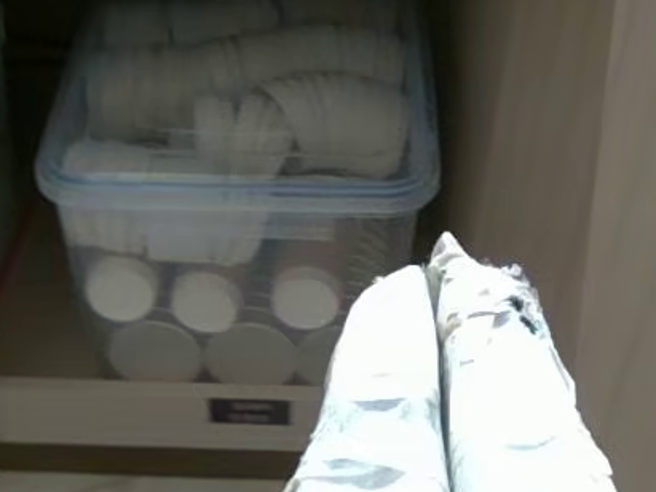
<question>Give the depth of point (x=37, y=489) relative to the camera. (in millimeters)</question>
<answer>About 902 mm.</answer>
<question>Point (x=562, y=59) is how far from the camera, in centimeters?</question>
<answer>About 53.5 cm.</answer>
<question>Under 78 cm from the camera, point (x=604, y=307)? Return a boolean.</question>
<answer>True</answer>
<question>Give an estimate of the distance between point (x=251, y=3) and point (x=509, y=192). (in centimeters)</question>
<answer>About 41.5 cm.</answer>
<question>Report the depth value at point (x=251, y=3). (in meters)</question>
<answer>About 0.972 m.</answer>
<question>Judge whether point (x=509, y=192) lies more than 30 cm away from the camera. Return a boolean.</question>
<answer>True</answer>
